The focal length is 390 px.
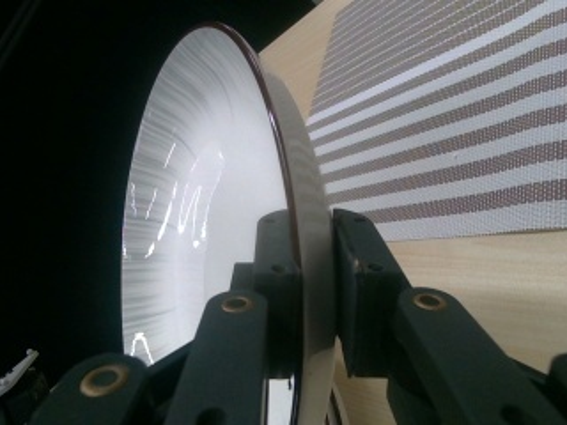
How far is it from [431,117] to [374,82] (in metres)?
0.088

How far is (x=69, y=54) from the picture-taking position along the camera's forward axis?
1.268 meters

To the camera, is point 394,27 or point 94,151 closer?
point 394,27

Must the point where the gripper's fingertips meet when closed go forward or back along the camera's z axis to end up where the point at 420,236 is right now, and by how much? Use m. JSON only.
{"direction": "forward", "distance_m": 0.138}

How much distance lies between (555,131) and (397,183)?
100 millimetres

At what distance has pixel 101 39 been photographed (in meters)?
1.322

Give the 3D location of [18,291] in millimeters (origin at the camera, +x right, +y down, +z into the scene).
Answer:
(-823, 245, 1167)

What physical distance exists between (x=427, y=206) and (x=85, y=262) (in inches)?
51.18

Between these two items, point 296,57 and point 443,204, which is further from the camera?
point 296,57

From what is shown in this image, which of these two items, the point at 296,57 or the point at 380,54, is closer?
the point at 380,54

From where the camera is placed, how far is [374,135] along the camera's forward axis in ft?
1.057

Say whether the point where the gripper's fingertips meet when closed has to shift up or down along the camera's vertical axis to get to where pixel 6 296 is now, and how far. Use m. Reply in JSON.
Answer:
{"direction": "down", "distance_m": 0.249}

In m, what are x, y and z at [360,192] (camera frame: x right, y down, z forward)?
(0.062, -0.016, 0.310)

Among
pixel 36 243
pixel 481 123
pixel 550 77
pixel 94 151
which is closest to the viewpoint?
pixel 550 77

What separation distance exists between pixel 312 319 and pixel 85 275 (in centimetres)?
139.3

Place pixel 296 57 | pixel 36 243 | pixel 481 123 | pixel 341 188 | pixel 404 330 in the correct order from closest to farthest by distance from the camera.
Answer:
1. pixel 404 330
2. pixel 481 123
3. pixel 341 188
4. pixel 296 57
5. pixel 36 243

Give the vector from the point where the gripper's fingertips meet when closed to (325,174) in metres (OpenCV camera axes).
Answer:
(0.032, -0.044, 0.244)

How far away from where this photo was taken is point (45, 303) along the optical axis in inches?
47.52

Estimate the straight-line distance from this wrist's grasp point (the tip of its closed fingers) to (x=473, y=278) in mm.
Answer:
143

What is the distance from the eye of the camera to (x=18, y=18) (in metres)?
1.164

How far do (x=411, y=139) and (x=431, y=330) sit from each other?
9.77 inches

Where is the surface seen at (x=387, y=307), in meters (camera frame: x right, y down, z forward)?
(0.020, 0.019, 0.075)

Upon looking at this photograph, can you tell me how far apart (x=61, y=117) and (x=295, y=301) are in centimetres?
143.3

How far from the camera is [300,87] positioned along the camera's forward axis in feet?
1.526

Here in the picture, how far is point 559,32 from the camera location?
0.226 metres

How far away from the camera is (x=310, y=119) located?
1.360ft

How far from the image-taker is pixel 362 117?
0.345m
